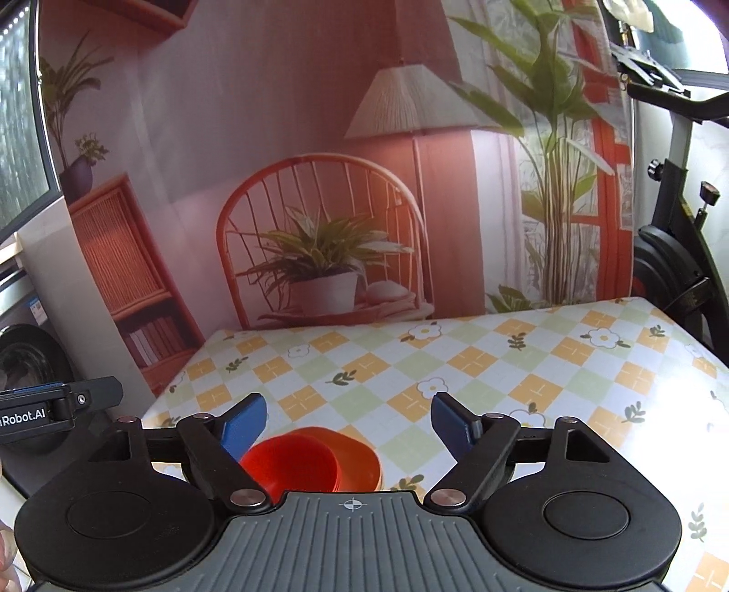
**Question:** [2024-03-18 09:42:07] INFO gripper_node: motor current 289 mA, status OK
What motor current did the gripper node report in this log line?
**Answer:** 289 mA

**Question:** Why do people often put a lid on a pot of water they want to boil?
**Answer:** The lid traps heat and steam, so the water boils faster.

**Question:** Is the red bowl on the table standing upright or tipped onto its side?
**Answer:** It is tipped over, with its opening facing partly sideways.

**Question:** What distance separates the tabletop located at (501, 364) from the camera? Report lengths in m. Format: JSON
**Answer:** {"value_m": 0.452}

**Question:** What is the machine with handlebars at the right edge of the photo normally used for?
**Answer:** It is an exercise bike, used for indoor cycling workouts.

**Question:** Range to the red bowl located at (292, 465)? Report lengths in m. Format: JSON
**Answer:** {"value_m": 0.319}

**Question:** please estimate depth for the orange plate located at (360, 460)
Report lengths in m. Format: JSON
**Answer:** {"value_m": 0.319}

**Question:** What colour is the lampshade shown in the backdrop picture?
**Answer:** Cream or off-white

